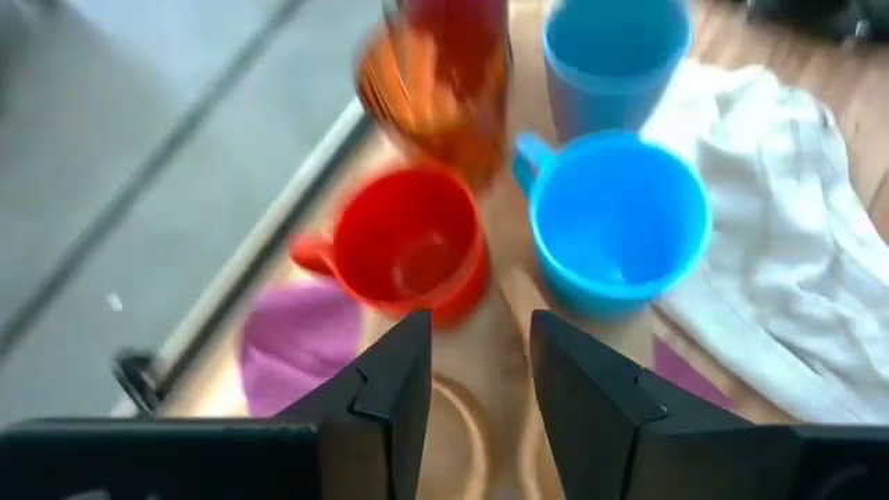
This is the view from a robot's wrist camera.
To center the gripper's aim on the blurred brown mug @ x=438, y=77, which vertical direction in the camera picture?
Answer: up
please estimate depth for the red mug @ x=410, y=250
Answer: 30.6 centimeters
How far must the jaws travel forward to reach the level of the blue mug @ x=620, y=215?
Answer: 16.0 centimeters
How far ahead of the fingertips, in the direction they point, is the blue cup?
Answer: 21.1 centimeters
So if I just push forward from here, do I pass within 3.2 centimeters of the red mug @ x=410, y=250?
Answer: no
